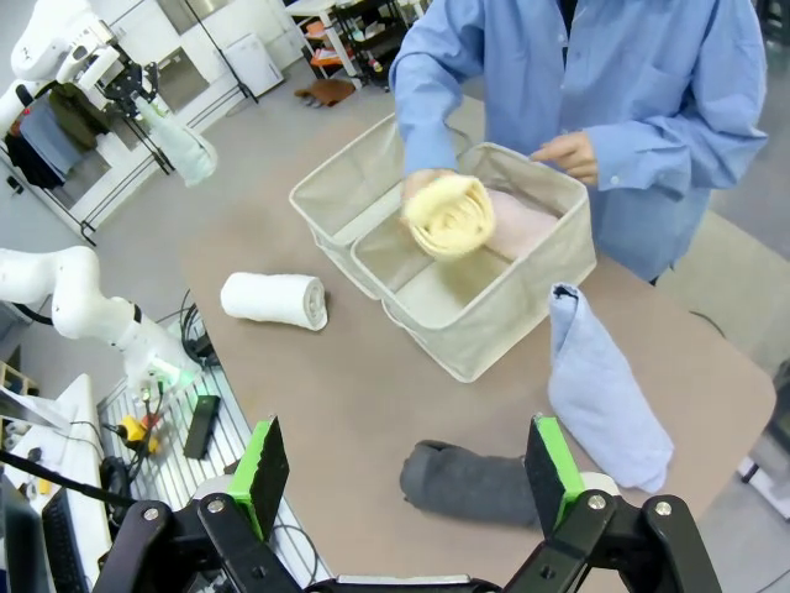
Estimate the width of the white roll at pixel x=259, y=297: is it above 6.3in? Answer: no
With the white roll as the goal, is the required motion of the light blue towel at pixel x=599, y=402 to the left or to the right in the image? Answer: left
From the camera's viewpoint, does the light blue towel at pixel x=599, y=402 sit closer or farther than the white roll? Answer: closer
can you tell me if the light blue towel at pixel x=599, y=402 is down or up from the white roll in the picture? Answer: down
